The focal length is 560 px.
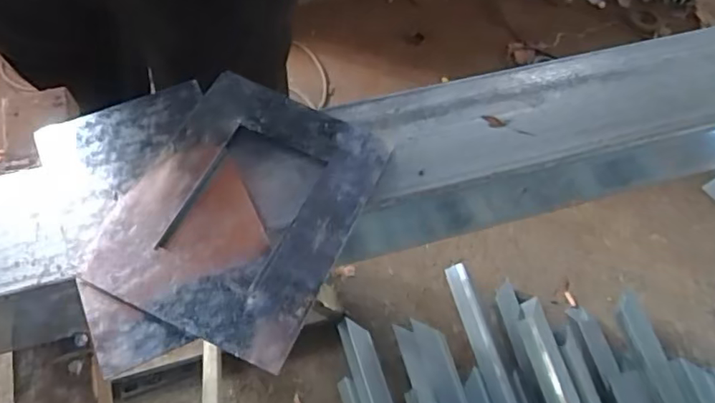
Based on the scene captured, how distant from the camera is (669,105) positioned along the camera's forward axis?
372 mm

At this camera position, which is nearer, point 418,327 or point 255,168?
point 255,168

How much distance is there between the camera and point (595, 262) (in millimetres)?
1164

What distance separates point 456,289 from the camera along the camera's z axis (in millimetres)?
1039

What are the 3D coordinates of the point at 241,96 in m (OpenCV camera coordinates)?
(-0.072, -0.065, 0.347)

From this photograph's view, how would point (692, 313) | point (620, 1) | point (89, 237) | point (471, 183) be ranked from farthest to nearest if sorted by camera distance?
1. point (620, 1)
2. point (692, 313)
3. point (471, 183)
4. point (89, 237)

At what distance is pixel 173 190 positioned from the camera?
31.3 cm

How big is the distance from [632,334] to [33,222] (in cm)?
104.7

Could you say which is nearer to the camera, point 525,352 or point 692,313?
point 525,352

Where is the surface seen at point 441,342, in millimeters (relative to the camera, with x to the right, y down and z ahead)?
(145, 243, 964)

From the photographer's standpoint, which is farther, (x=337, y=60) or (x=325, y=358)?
(x=337, y=60)

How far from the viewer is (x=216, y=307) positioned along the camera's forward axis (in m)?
0.282

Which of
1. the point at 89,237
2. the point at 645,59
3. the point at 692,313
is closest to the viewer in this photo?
the point at 89,237

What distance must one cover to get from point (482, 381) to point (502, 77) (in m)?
0.699

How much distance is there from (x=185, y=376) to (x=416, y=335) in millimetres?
421

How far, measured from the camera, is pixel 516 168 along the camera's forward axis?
1.121 ft

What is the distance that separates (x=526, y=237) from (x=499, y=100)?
0.904m

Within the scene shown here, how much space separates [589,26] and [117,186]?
147.9 cm

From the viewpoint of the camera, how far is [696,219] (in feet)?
3.984

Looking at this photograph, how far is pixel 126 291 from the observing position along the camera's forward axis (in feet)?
0.932

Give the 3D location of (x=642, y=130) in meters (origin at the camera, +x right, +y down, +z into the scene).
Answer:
(0.182, -0.046, 0.357)

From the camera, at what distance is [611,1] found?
5.203 ft

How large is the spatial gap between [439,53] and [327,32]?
0.303 metres
